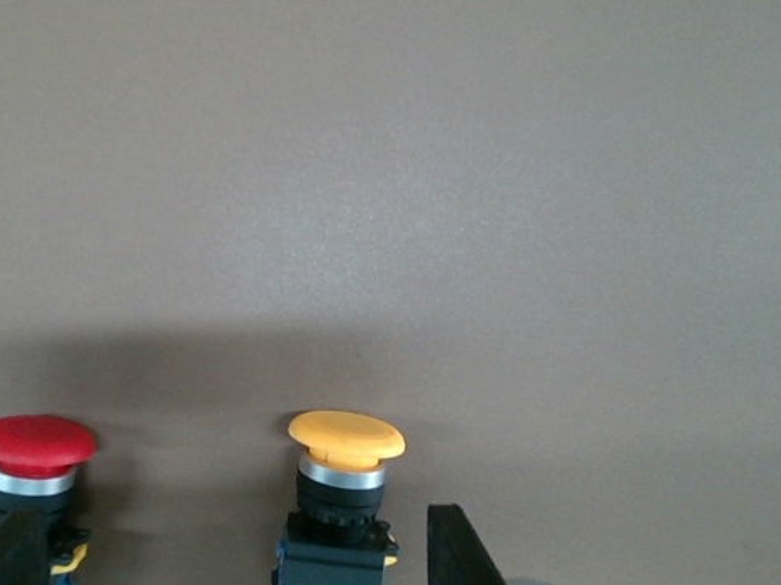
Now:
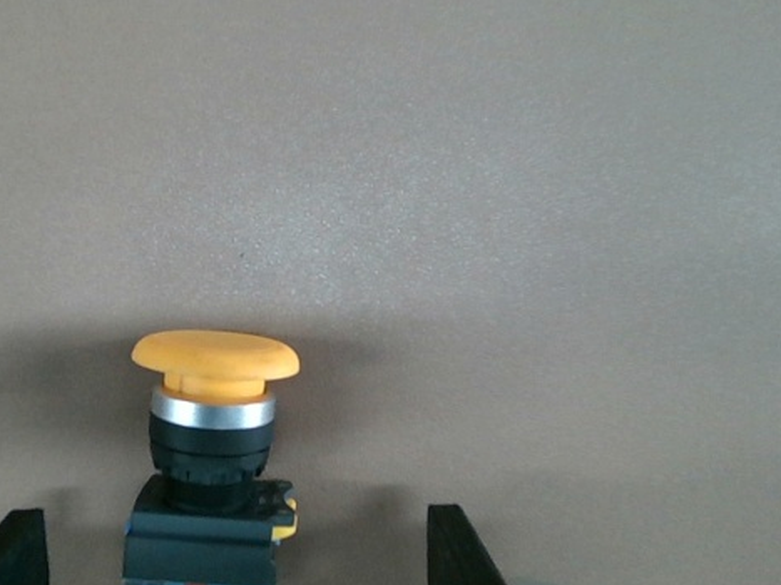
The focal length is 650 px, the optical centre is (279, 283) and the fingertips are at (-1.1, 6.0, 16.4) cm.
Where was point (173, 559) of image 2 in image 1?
[314, 575]
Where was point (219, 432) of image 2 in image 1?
[350, 490]
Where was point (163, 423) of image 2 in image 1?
[308, 480]
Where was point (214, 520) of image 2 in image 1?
[343, 550]
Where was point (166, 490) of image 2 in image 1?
[305, 524]
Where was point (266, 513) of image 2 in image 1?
[378, 546]
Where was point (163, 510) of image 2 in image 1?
[306, 541]
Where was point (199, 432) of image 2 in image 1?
[335, 489]
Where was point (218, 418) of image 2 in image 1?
[349, 481]
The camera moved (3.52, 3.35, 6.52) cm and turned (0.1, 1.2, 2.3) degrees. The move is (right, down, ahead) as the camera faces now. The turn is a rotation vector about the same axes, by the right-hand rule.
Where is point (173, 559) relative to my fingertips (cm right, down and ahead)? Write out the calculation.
In image 1: (314, 575)
Lens distortion: small
Without the rotation = (314, 575) rotated by (-0.1, -1.2, -2.3) degrees = (312, 575)
Shift in x = 312 − 173 = 139 px
Pixels from centre = 312 − 279 = 33 px
Depth = (focal length × move right − pixels from centre × move ahead) ÷ shift = (650 × 3.52 − 33 × 6.52) ÷ 139 = (2288 − 215.16) ÷ 139 = 2072.84 ÷ 139 = 14.9 cm
Right of the camera = (x − centre x) × depth ÷ focal length = (173 − 279) × 14.9 ÷ 650 = -2.4 cm
Down from the camera = (y − centre y) × depth ÷ focal length = (559 − 283) × 14.9 ÷ 650 = 6.3 cm
Offset = (right, down, depth) − fingertips = (-2.4, 6.3, 14.9) − (-1.1, 6.0, 16.4) = (-1.3, 0.3, -1.5) cm
Would the fingertips close on that exact spot? yes
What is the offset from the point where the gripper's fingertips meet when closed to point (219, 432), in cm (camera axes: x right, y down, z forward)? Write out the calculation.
In image 1: (350, 490)
Lens distortion: small
Without the rotation = (350, 490) rotated by (-0.1, -1.2, -2.3) degrees = (345, 488)
Shift in x = 345 − 219 = 126 px
Pixels from centre = 345 − 279 = 66 px
Depth = (focal length × move right − pixels from centre × move ahead) ÷ shift = (650 × 3.52 − 66 × 6.52) ÷ 126 = (2288 − 430.32) ÷ 126 = 1857.68 ÷ 126 = 14.7 cm
Right of the camera = (x − centre x) × depth ÷ focal length = (219 − 279) × 14.7 ÷ 650 = -1.4 cm
Down from the camera = (y − centre y) × depth ÷ focal length = (432 − 283) × 14.7 ÷ 650 = 3.4 cm
Offset = (right, down, depth) − fingertips = (-1.4, 3.4, 14.7) − (-1.1, 6.0, 16.4) = (-0.3, -2.6, -1.7) cm
Would the fingertips close on that exact spot? no
